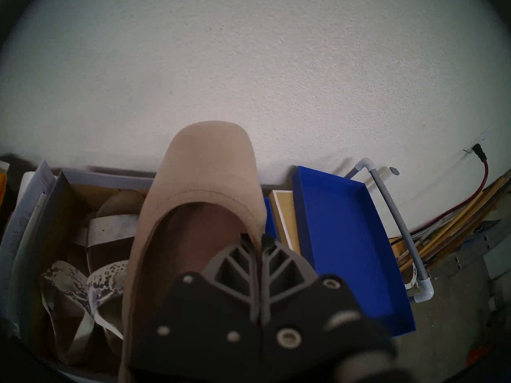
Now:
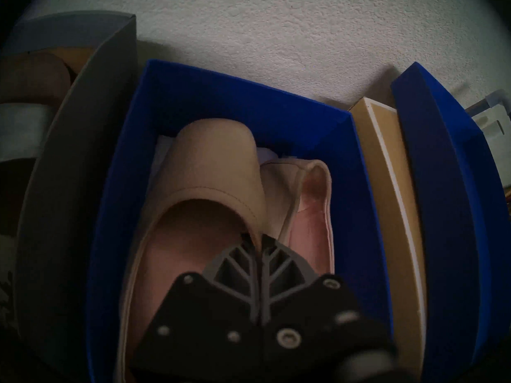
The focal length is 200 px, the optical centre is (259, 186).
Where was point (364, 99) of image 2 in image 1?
[273, 190]
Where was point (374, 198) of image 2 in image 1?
[279, 235]
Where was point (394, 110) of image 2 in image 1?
[291, 191]
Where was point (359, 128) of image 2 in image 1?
[272, 204]
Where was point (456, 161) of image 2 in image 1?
[305, 214]
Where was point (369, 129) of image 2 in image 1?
[275, 205]
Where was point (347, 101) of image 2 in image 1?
[278, 183]
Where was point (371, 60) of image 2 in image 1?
[280, 166]
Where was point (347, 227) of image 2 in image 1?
hidden
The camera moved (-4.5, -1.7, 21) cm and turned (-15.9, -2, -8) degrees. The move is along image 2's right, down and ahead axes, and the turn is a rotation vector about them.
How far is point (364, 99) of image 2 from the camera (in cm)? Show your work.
Same point in image 1: (273, 190)
Lens distortion: too large to triangulate
Estimated depth ≈ 16.3 cm
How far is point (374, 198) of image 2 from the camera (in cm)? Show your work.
Same point in image 1: (279, 235)
Lens distortion: small
Corrected for the turn = (279, 235) rotated by (15.9, 2, 8) degrees = (282, 182)
Shift in x = 282 - 374 = -92 px
Pixels from centre = 282 - 259 = 23 px
Depth = (focal length * move right - pixels from centre * move ahead) / shift = (200 * (-4.5) - 23 * 21) / (-92) = (-900 - 483) / (-92) = -1383 / (-92) = 15.0 cm
